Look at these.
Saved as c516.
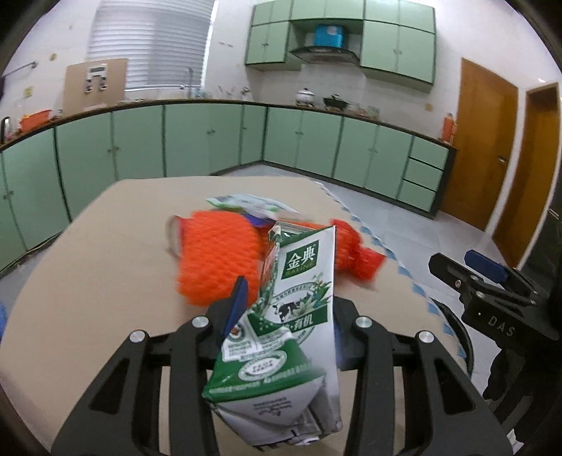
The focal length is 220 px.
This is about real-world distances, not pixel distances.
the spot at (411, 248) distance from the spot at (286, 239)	4.9 feet
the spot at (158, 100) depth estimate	4.0 feet
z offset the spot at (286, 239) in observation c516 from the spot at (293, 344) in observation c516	0.2 feet
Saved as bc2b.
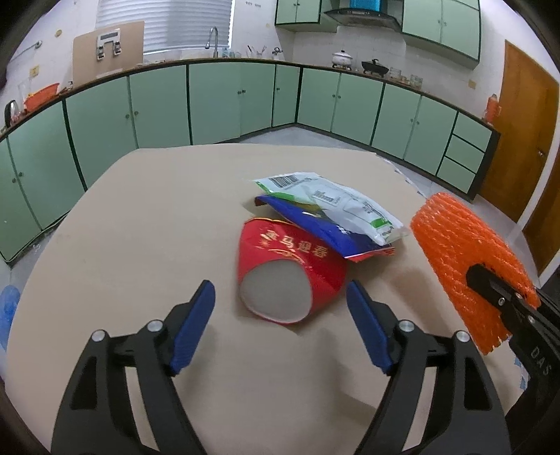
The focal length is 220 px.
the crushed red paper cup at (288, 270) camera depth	0.4 feet
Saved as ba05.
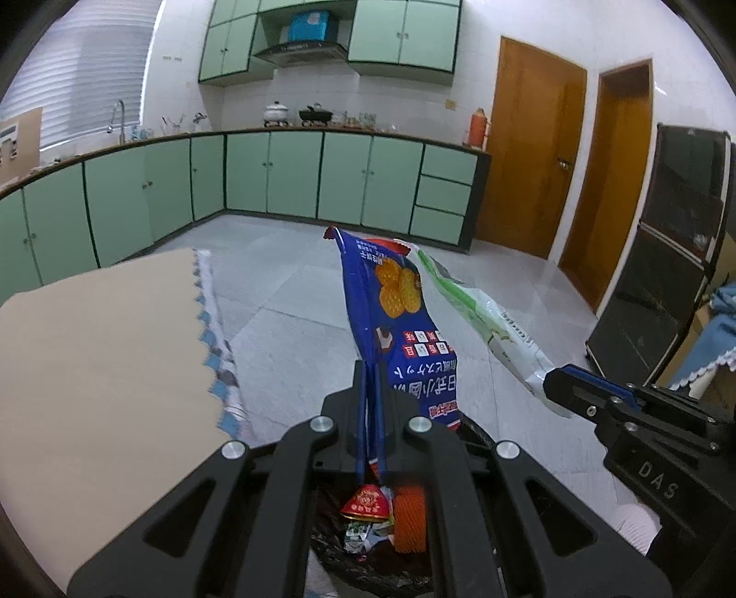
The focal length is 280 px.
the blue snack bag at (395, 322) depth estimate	0.5 feet
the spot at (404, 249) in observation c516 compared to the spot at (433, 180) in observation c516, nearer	the spot at (404, 249) in observation c516
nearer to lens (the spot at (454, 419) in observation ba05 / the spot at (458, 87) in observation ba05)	the spot at (454, 419) in observation ba05
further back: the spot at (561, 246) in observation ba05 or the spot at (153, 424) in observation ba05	the spot at (561, 246) in observation ba05
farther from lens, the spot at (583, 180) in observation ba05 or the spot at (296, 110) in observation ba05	the spot at (296, 110) in observation ba05
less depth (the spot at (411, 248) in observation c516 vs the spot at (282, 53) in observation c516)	the spot at (411, 248) in observation c516
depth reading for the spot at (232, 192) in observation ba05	7.1 feet
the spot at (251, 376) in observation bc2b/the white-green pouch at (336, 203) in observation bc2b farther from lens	the white-green pouch at (336, 203) in observation bc2b
